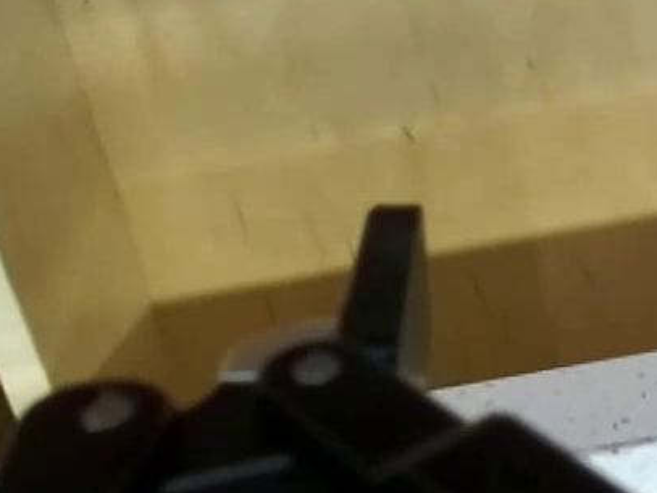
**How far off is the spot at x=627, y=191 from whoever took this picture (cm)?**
40.6 cm

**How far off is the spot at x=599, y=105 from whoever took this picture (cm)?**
39.1 cm

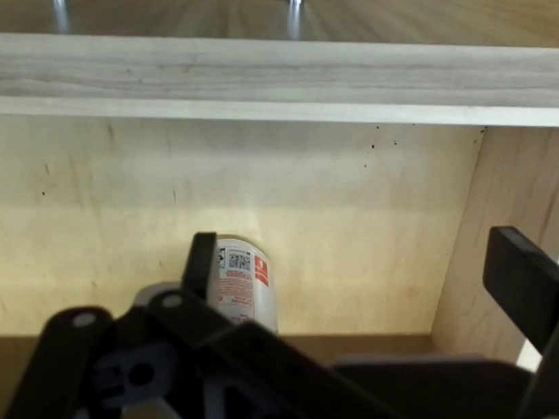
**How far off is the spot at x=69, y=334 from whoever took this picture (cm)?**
10.0 cm

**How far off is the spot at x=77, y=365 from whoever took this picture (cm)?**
9.1 cm

